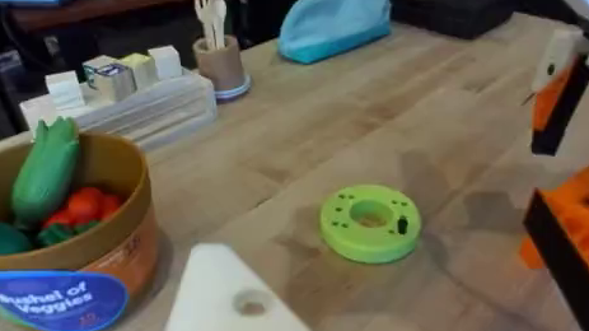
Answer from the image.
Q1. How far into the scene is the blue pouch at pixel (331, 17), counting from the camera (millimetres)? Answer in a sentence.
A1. The distance between the lens and the blue pouch at pixel (331, 17) is 735 mm.

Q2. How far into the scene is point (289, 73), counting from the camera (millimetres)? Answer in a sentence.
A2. The distance between the lens and point (289, 73) is 703 mm.

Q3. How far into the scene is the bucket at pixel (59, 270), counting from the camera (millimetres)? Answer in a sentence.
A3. The distance between the lens and the bucket at pixel (59, 270) is 283 mm.

